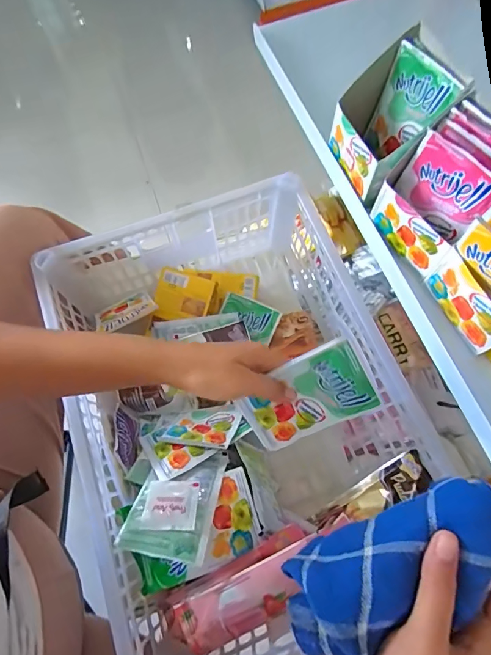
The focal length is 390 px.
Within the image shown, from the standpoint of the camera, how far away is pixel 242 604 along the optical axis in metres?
0.33

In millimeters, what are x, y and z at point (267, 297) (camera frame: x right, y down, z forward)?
(32, -44, 568)

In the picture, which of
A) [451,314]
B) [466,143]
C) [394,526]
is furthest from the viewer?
[451,314]

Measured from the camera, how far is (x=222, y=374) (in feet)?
1.01

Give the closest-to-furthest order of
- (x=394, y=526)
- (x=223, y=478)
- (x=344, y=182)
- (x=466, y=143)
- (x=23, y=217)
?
(x=394, y=526) → (x=466, y=143) → (x=223, y=478) → (x=23, y=217) → (x=344, y=182)

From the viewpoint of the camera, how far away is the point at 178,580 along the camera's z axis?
0.36 metres

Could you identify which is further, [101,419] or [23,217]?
[23,217]

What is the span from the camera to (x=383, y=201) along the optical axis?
0.35 meters

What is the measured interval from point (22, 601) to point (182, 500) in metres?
0.14

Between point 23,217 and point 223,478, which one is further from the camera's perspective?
point 23,217

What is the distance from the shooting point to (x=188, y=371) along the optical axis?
30.4 cm

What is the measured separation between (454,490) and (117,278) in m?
0.43

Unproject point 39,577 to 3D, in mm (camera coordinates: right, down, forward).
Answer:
(-180, 218, 340)

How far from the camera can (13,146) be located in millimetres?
1325

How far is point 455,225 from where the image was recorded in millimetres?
322

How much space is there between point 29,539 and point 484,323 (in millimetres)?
432

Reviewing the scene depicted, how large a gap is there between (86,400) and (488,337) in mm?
368

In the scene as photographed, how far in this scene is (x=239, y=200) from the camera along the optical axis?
0.46m

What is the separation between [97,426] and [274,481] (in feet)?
0.70

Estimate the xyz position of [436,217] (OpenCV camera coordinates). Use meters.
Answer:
(0.164, -0.094, 0.333)

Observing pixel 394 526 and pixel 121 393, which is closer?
pixel 394 526

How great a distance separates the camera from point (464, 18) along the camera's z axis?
590 millimetres

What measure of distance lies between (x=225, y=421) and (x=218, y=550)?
127mm
